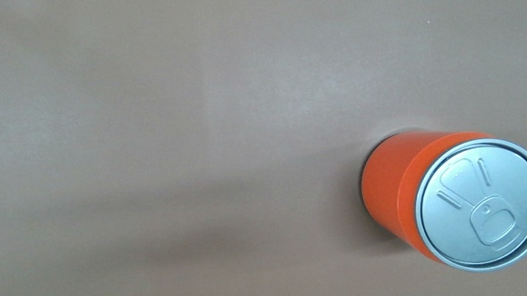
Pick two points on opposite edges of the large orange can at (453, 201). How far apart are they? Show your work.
Physical span ~ 16.7 cm
Edges: (453, 265), (455, 132)
Span in pixels = sqrt((455 - 453)**2 + (265 - 132)**2) = 133 px
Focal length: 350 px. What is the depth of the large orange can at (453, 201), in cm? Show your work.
Depth = focal length * physical span / span in pixels = 350 * 16.7 / 133 = 43.9 cm
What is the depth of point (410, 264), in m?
0.643
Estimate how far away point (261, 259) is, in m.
0.644
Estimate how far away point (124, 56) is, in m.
0.595
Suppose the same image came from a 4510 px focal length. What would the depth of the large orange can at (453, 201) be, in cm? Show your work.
Depth = focal length * physical span / span in pixels = 4510 * 16.7 / 133 = 566.3 cm
